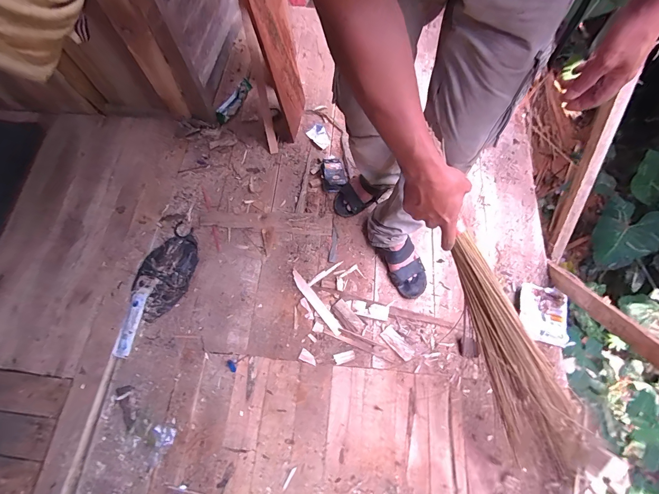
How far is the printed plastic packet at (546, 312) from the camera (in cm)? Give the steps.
Opposite edges: (523, 282), (564, 347)
Actual span ≈ 22.0 cm
Span in pixels = √((564 − 523)² + (347 − 282)²) = 77 px
Focal length ≈ 320 px
Distance from the camera = focal length × actual span ÷ span in pixels = 320 × 22.0 ÷ 77 = 91.4 cm
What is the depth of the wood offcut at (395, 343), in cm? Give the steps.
Opposite edges: (383, 330), (412, 358)
Actual span ≈ 11.4 cm
Span in pixels = √((412 − 383)² + (358 − 330)²) = 40 px
Distance from the camera = focal length × actual span ÷ span in pixels = 320 × 11.4 ÷ 40 = 91.2 cm
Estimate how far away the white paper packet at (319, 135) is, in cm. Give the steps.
Opposite edges: (312, 125), (330, 146)
Actual span ≈ 9.8 cm
Span in pixels = √((330 − 312)² + (146 − 125)²) = 28 px
Distance from the camera = focal length × actual span ÷ span in pixels = 320 × 9.8 ÷ 28 = 112.0 cm
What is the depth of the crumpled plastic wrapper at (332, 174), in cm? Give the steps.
Opposite edges: (333, 156), (333, 192)
Actual span ≈ 12.5 cm
Span in pixels = 192 − 156 = 36 px
Distance from the camera = focal length × actual span ÷ span in pixels = 320 × 12.5 ÷ 36 = 111.1 cm
